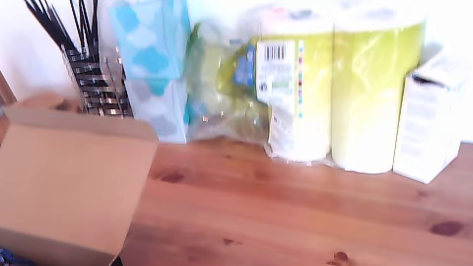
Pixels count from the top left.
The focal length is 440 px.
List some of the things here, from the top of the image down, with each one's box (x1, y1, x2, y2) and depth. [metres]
1. paper towel roll pack: [331, 5, 425, 173]; 0.580 m
2. paper towel roll pack: [255, 7, 334, 162]; 0.623 m
3. clear plastic bag: [184, 22, 269, 145]; 0.785 m
4. black pen holder: [62, 48, 133, 117]; 0.905 m

